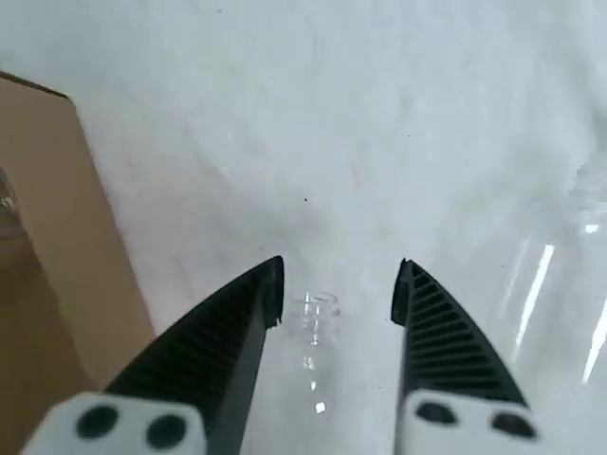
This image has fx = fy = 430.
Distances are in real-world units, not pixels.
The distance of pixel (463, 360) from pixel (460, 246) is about 95 millimetres.
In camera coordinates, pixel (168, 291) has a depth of 189 millimetres.
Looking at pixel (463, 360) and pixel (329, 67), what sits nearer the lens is pixel (463, 360).
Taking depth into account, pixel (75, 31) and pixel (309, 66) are 104 millimetres apart.
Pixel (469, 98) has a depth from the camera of 181 millimetres.
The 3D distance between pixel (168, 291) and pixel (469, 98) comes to 154 millimetres.
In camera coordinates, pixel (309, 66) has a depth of 182 millimetres.
